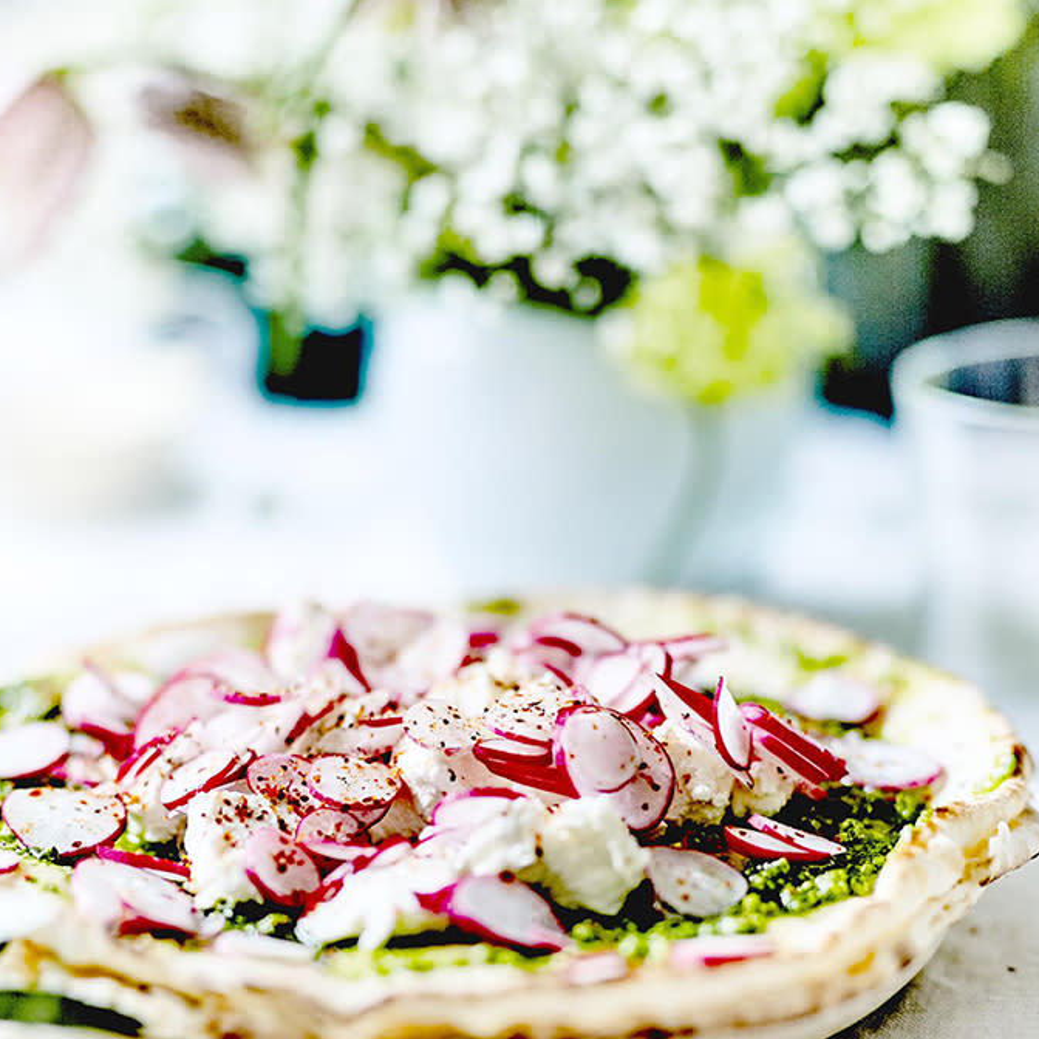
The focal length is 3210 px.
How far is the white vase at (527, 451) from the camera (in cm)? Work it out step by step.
Endpoints: (177, 322), (776, 470)
Real size ≈ 17.6 cm
Size in pixels = √((776 - 177)² + (470 - 322)²) = 617 px
Depth = focal length · real size / size in pixels = 3210 · 17.6 / 617 = 91.6 cm
